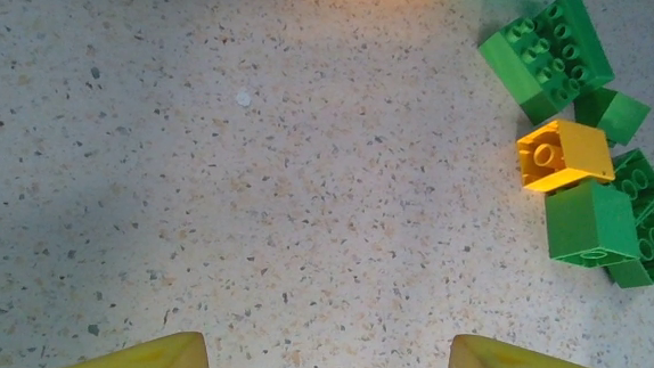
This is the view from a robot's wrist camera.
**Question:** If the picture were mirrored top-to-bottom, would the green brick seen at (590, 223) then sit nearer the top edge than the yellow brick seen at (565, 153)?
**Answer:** yes

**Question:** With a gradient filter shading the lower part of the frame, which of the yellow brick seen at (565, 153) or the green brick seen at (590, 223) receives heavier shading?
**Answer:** the green brick

